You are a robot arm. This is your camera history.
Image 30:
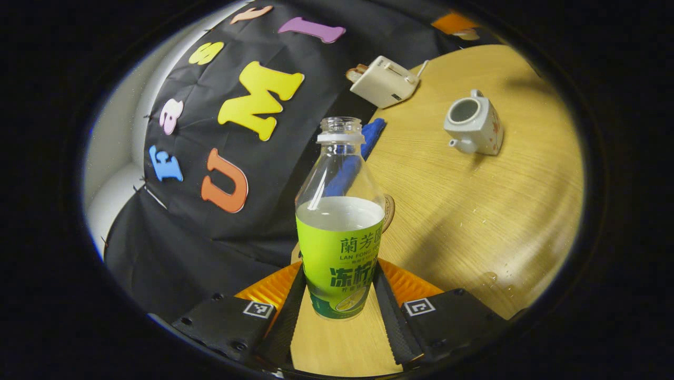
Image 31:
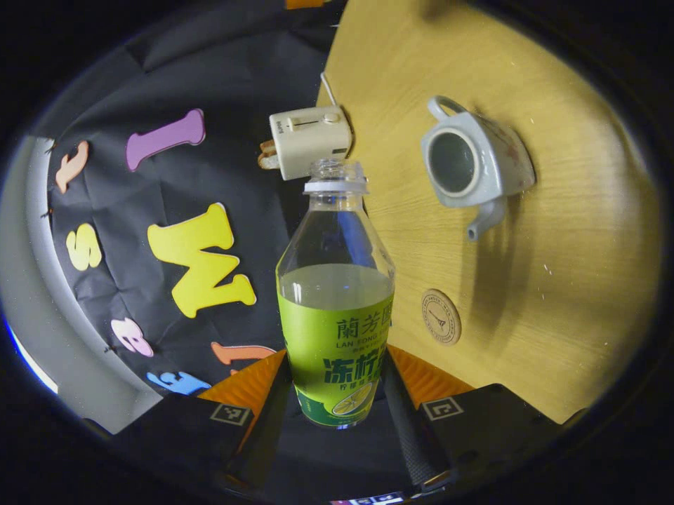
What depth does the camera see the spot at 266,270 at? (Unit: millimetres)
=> 614
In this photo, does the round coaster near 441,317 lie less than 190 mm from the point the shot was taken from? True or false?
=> false
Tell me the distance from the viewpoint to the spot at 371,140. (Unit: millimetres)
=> 324
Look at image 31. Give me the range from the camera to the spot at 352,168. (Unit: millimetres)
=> 97
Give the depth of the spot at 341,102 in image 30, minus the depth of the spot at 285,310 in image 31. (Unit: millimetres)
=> 440
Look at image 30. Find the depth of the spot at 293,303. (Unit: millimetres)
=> 84
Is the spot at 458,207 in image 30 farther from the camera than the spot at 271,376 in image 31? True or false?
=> true
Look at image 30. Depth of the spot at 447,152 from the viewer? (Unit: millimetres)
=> 215
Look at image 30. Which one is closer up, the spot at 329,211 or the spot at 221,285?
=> spot at 329,211
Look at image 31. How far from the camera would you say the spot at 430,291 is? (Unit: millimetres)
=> 290
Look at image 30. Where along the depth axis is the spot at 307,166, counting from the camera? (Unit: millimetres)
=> 643
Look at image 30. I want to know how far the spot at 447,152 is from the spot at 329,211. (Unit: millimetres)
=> 232
